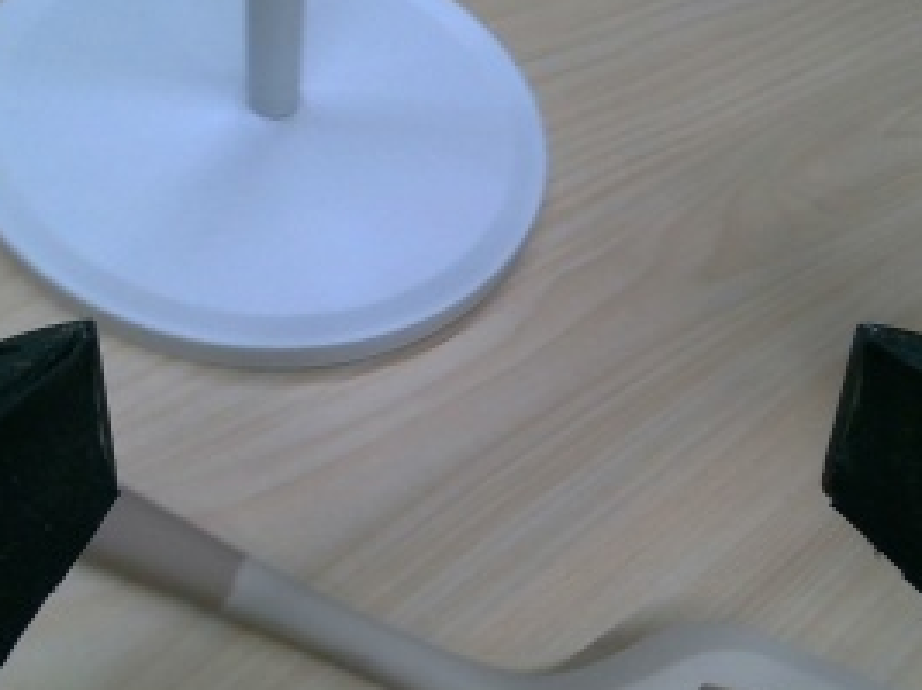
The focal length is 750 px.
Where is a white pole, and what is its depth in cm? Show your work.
Location: (281, 18)
Endpoints: (246, 25), (302, 25)
Size in the image = 302 - 246 = 56 px
Actual size ≈ 1.8 cm
Distance from the camera = focal length * actual size / size in the image = 750 * 1.8 / 56 = 24.1 cm
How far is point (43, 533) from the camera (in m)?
0.080
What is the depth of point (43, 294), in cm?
22.7
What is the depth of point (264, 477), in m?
0.212
